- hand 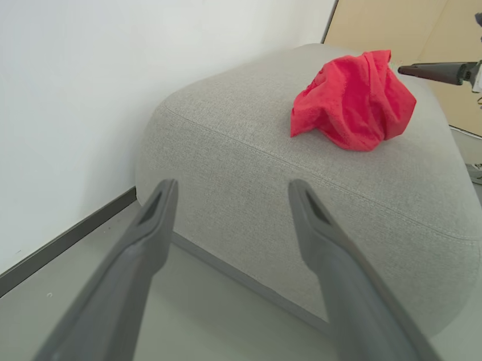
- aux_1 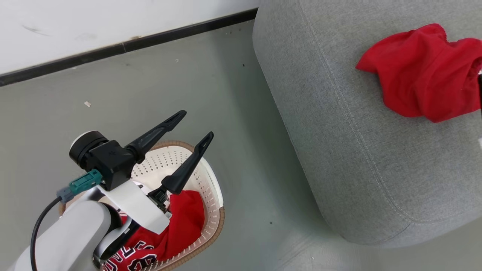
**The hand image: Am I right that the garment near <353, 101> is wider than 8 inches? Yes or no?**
No

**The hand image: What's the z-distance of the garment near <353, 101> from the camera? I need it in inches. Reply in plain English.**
The garment near <353, 101> is at a depth of 14.3 inches.

